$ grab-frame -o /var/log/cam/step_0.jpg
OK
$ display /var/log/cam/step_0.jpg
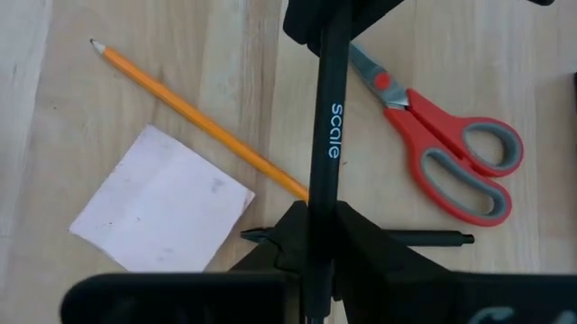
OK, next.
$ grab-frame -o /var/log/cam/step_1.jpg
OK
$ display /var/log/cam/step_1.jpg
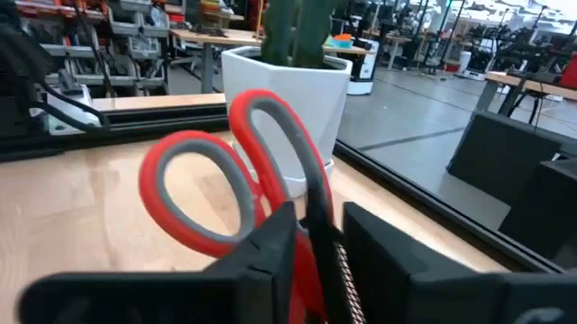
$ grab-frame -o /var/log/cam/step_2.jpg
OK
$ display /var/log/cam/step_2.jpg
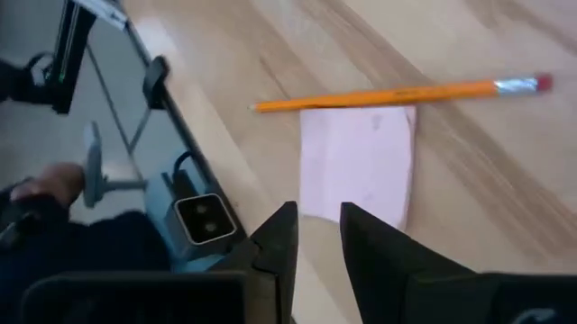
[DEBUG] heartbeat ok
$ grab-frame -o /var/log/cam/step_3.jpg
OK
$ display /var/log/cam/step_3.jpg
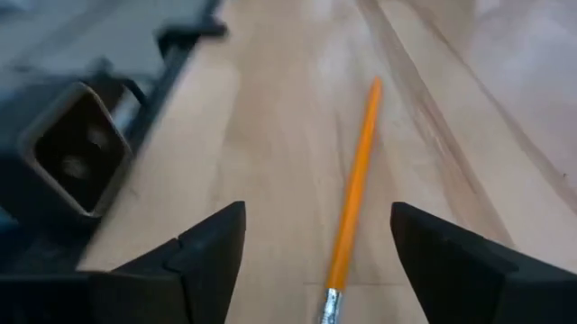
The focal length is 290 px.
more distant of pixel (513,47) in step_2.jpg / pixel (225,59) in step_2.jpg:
pixel (225,59) in step_2.jpg
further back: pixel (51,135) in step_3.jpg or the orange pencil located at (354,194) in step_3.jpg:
the orange pencil located at (354,194) in step_3.jpg
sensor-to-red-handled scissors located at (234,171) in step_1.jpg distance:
108 mm
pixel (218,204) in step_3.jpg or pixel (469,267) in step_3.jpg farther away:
pixel (218,204) in step_3.jpg
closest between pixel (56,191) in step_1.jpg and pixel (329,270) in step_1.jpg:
pixel (329,270) in step_1.jpg
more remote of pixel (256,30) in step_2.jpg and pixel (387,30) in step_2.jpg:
pixel (256,30) in step_2.jpg
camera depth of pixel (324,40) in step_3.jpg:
284 mm
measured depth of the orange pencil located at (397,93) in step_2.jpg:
165 mm
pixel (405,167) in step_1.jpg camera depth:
2254 mm
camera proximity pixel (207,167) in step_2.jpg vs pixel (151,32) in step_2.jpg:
pixel (207,167) in step_2.jpg
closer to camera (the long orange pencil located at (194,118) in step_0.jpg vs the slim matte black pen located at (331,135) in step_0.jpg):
the slim matte black pen
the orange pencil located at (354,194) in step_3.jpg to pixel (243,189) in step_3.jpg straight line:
57 mm
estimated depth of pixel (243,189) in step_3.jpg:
151 mm
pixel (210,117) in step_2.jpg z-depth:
282 mm
